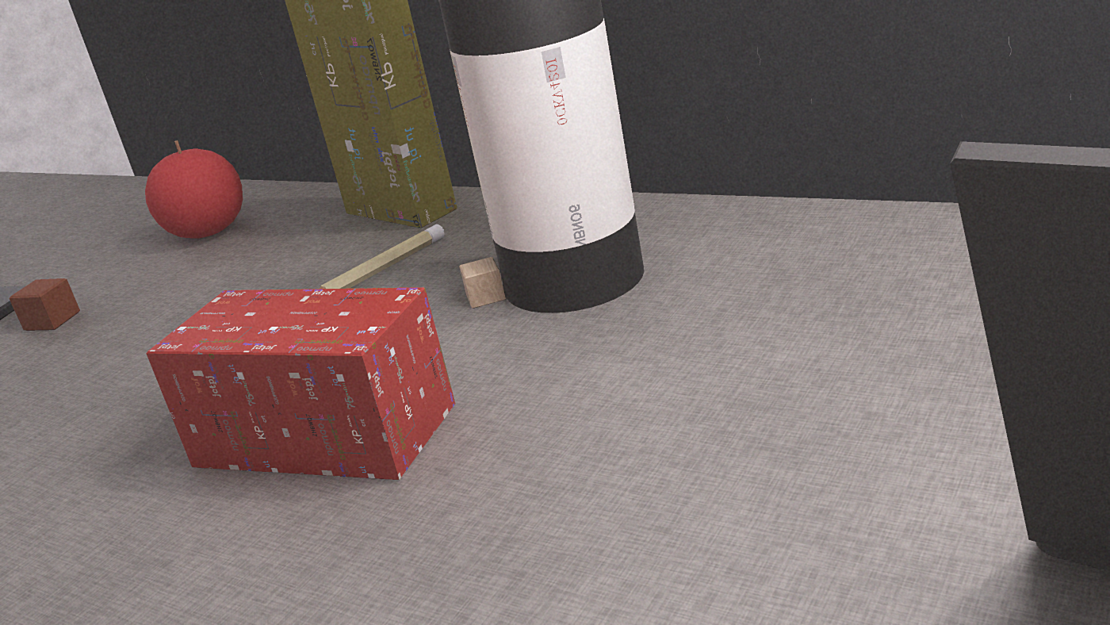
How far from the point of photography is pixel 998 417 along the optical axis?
1.532 feet

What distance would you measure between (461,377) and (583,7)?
0.684 feet

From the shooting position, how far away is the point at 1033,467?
35.0cm

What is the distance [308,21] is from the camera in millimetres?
779

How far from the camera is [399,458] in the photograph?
50.8 cm

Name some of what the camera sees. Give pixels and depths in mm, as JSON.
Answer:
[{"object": "block", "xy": [482, 282], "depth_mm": 656}, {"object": "pencil", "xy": [386, 258], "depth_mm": 741}]

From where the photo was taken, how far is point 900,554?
0.403 meters

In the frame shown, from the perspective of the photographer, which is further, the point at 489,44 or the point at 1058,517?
the point at 489,44

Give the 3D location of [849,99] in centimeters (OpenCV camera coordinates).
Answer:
(23.8, -17.2, 87.3)

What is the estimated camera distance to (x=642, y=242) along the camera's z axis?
705 mm

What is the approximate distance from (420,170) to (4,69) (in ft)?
11.010

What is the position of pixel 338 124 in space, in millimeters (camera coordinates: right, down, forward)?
(-164, -141, 813)

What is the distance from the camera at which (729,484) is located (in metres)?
0.460

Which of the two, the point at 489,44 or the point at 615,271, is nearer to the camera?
the point at 489,44

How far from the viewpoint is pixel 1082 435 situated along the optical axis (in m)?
0.324

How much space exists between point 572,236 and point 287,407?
0.192m

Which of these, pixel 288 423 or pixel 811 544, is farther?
pixel 288 423

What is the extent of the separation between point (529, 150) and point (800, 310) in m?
0.171
